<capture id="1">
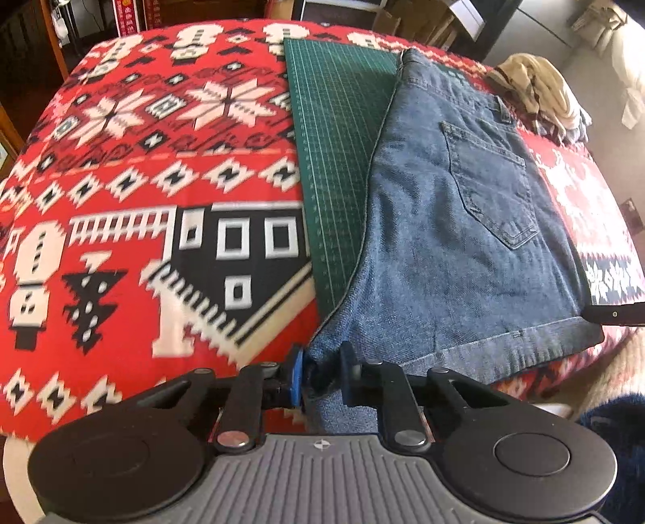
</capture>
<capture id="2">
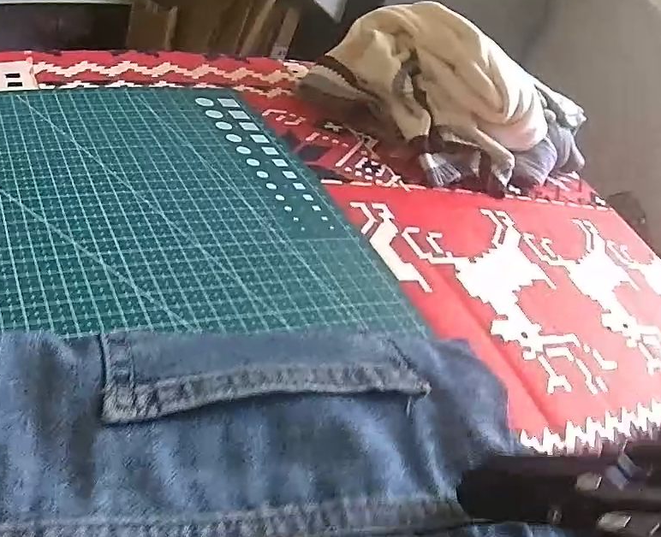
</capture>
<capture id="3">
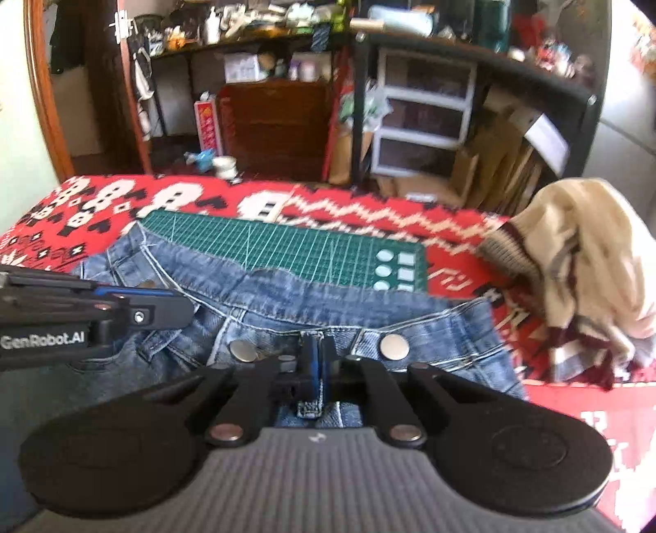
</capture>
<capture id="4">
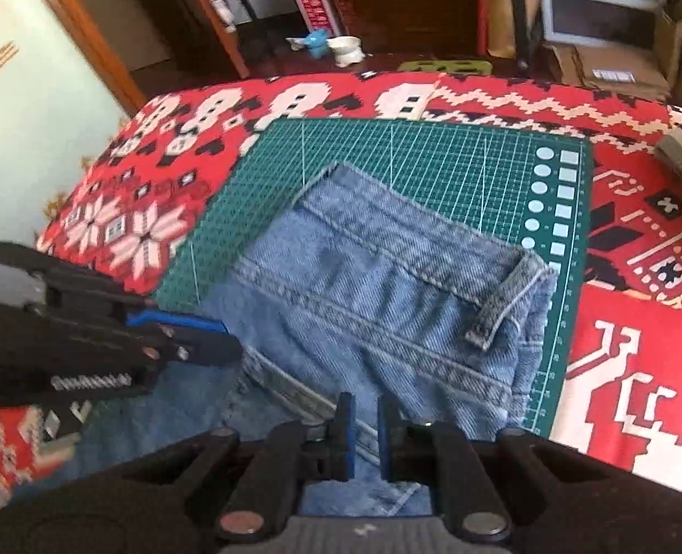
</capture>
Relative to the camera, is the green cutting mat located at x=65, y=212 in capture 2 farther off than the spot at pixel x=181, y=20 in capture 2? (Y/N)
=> N.
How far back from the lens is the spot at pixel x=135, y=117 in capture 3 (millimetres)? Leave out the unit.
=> 1264
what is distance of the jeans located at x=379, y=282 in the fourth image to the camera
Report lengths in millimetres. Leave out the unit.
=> 226
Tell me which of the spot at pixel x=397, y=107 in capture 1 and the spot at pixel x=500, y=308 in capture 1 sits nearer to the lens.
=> spot at pixel x=500, y=308 in capture 1
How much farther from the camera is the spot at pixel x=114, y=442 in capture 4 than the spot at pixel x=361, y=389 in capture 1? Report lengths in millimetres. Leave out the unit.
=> 138
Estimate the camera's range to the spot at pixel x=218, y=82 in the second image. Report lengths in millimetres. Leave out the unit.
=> 505
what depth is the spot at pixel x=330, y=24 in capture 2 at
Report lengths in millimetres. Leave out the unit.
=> 1574
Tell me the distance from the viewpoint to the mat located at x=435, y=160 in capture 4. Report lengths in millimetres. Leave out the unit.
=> 299
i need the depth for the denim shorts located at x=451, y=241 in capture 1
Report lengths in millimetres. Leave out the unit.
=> 205
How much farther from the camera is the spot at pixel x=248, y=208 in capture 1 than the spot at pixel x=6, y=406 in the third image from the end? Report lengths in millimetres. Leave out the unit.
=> 34
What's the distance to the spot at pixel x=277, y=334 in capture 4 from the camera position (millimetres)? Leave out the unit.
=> 229
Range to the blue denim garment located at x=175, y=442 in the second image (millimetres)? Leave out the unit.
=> 186
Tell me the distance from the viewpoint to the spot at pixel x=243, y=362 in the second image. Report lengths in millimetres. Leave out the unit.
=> 218
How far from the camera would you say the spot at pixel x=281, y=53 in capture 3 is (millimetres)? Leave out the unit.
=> 1198
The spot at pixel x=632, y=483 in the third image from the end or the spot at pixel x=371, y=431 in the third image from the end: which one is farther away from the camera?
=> spot at pixel x=371, y=431 in the third image from the end
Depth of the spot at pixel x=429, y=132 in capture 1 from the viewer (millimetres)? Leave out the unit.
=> 238
